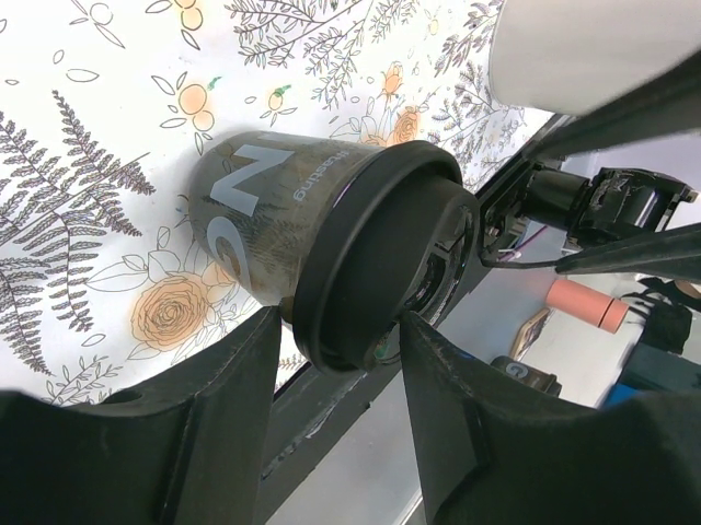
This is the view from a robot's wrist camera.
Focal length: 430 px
[request] What's the distance to the cup at x=263, y=218 from the camera position?
A. 7.1 cm
B. 14.5 cm
[reply] B
[request] Need the closer of the spot at x=208, y=198 and the spot at x=411, y=334 to the camera.
A. the spot at x=411, y=334
B. the spot at x=208, y=198
[reply] A
[request] What's the distance from my viewpoint to the spot at x=416, y=62?
A. 27.1 cm
B. 41.1 cm
C. 62.3 cm
[reply] A
[request] Which lies at the greater depth: the spot at x=395, y=445 or the spot at x=288, y=37?
A. the spot at x=288, y=37
B. the spot at x=395, y=445
[reply] B
[request] Which object, the spot at x=439, y=45 or the spot at x=91, y=184, has more distance to the camera?
A. the spot at x=439, y=45
B. the spot at x=91, y=184
[reply] A
[request] Let me check the distance from the spot at x=288, y=37 to the cup at x=263, y=218.
A. 10.2 cm
B. 21.2 cm
[reply] A
